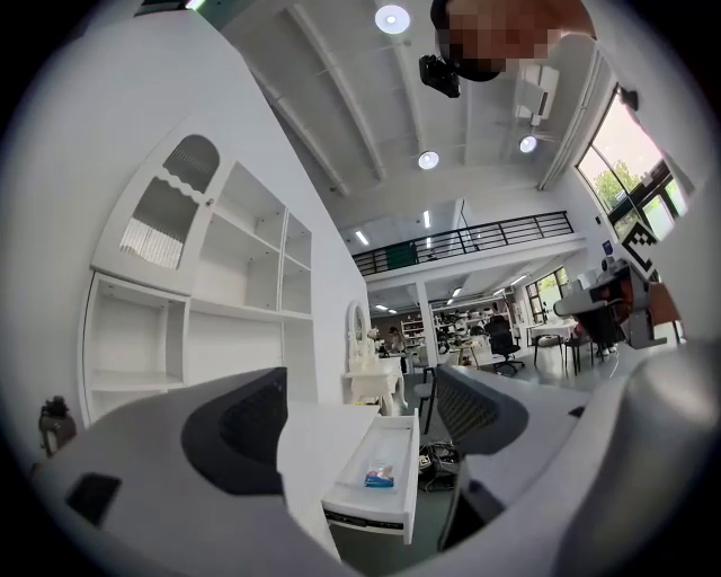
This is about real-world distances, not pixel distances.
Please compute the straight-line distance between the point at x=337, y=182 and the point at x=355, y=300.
457.6cm.

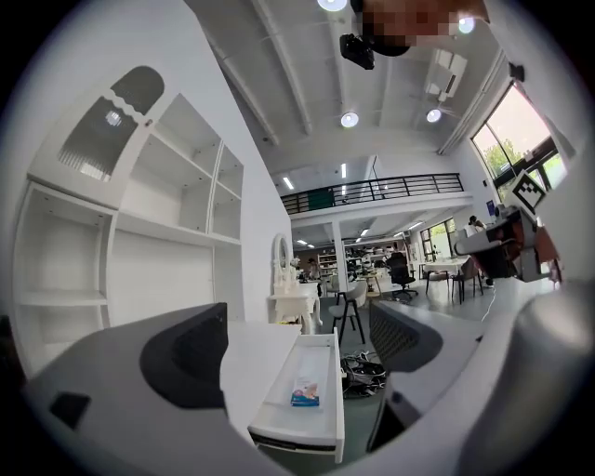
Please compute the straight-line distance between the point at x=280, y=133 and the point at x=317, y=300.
576.1cm.

